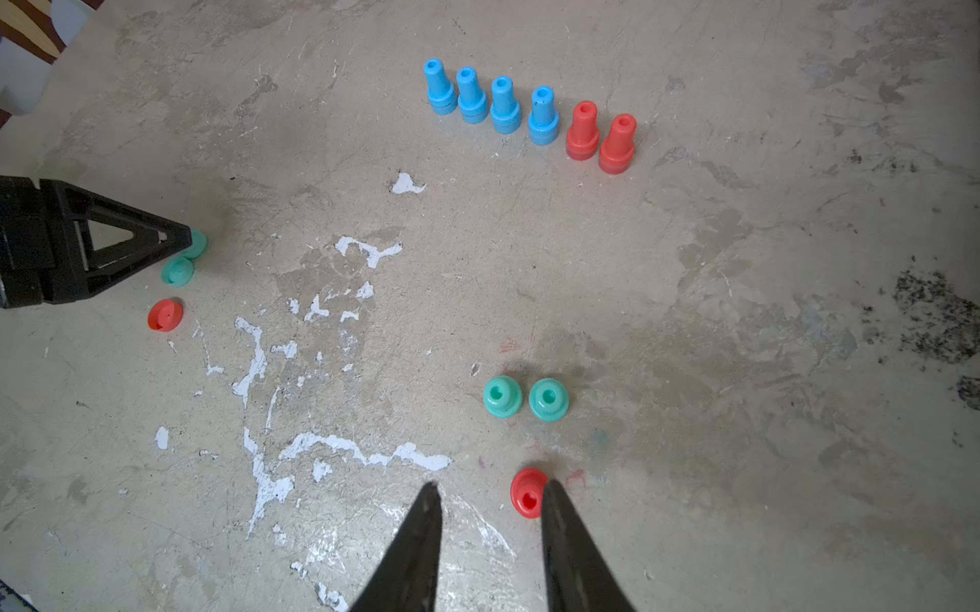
Sideways adjustment for the red cap @ <617, 149> (cm)? Reply in plain English. 9.6 cm to the right, more or less.
Please report the up or down distance, in the wrist camera image, between the gripper's pointing line and the red cap @ <617, 149>. Give it in cm. Reply in plain English. That's 6.9 cm up, gripper frame.
how far forward along the gripper's pointing direction is the red cap @ <617, 149> relative to the finger tips
Give it in cm. Reply in plain English. 22.1 cm.
